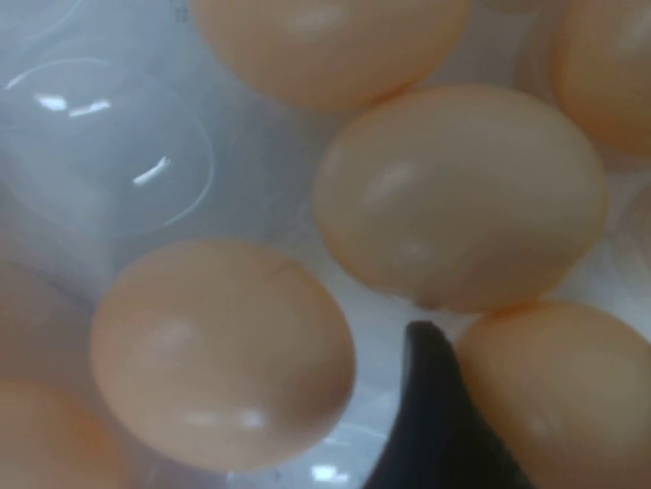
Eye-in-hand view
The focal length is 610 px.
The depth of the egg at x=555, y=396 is 4.2 inches.
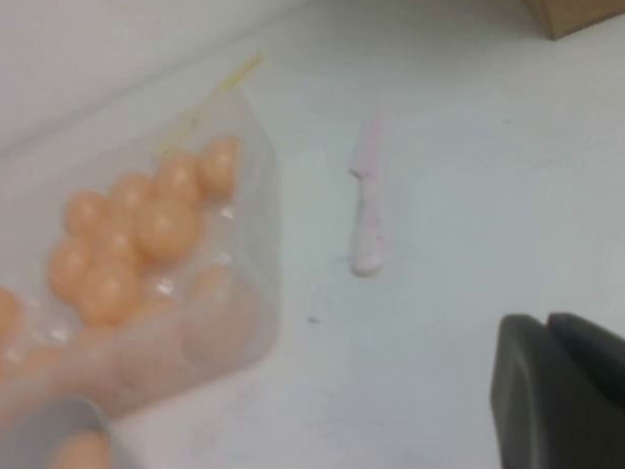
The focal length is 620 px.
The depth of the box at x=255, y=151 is 18.2 inches.
